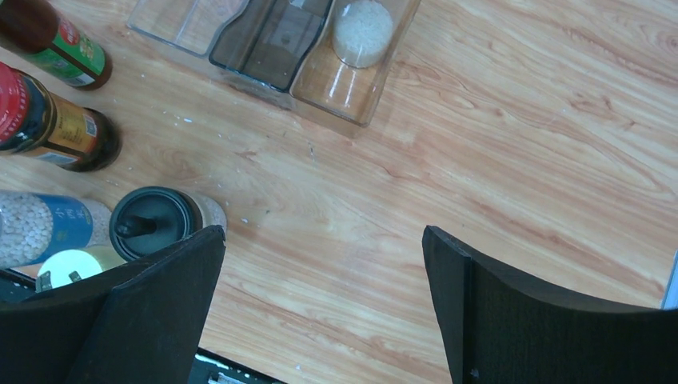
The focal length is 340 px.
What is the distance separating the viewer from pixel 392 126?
39.1 cm

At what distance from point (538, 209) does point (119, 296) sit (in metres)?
0.426

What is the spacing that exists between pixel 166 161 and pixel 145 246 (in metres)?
0.141

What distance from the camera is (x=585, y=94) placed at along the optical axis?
1.356 feet

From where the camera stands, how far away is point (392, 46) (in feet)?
1.283

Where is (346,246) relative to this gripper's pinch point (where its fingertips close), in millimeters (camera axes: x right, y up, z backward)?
(18, -42, -225)

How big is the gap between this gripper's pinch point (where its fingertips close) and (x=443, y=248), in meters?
0.052

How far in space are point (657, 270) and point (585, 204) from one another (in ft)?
0.375

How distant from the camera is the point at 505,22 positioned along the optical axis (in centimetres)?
41.4

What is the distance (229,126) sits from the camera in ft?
1.232

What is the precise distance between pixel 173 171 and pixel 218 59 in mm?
126

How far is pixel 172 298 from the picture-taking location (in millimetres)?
104

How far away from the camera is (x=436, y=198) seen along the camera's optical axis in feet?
1.269

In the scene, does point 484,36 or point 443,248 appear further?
point 484,36

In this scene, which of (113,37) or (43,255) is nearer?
(43,255)

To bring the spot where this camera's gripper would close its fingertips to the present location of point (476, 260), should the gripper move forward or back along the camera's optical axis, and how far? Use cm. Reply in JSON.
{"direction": "back", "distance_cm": 5.0}

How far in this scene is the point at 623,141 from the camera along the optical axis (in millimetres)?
412

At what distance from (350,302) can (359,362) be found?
0.063m

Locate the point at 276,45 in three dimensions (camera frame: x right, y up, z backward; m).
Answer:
(-0.067, 0.163, -0.387)

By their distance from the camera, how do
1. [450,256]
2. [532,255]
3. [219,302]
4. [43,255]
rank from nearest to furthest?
[450,256], [43,255], [219,302], [532,255]

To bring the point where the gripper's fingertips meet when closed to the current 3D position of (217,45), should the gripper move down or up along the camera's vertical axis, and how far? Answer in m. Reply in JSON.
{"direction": "up", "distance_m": 0.156}

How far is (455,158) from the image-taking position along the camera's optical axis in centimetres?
39.3

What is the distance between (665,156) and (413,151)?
314 millimetres

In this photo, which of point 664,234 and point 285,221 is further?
point 664,234

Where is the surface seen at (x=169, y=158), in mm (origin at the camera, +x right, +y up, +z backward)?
(-179, 33, -367)

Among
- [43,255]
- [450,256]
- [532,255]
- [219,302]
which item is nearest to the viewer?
[450,256]

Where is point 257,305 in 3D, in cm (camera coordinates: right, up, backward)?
(-8.3, -12.1, -36.1)
